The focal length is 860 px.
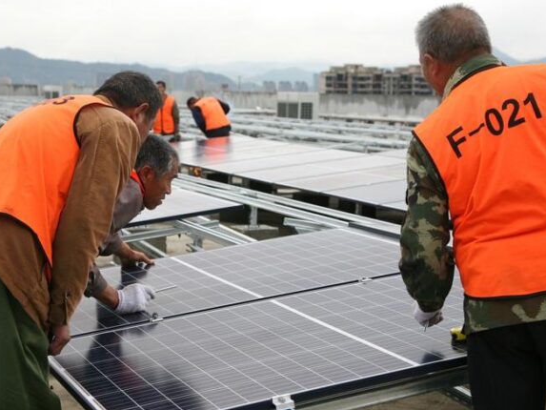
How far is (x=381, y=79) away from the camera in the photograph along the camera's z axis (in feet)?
175

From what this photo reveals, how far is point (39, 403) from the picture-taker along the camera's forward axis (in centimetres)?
310

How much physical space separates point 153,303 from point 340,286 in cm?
95

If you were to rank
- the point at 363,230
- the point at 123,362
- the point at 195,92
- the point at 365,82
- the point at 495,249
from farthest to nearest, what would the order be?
the point at 365,82 > the point at 195,92 > the point at 363,230 > the point at 123,362 > the point at 495,249

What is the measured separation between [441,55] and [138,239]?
3.85 m

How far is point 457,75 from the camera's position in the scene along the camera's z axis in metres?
3.06

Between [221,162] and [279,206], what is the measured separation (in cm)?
377

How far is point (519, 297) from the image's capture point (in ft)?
9.17

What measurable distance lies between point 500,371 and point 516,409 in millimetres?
143

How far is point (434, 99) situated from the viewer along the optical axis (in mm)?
25350

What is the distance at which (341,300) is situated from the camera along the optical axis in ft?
13.7

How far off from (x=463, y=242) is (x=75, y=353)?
1658 millimetres

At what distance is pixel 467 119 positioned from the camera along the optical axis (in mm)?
2922

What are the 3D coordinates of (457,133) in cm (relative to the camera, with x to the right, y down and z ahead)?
(62, -24, 292)

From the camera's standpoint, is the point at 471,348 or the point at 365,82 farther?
the point at 365,82

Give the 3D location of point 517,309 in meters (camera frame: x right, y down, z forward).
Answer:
(0.79, 0.34, 2.80)

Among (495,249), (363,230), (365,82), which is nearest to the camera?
(495,249)

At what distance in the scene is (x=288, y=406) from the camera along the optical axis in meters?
2.98

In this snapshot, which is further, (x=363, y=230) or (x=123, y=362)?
(x=363, y=230)

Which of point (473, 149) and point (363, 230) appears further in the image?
point (363, 230)

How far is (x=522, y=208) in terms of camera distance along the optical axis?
280 centimetres

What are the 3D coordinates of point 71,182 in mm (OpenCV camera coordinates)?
(-721, -80, 3073)

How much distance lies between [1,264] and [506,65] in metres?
1.92
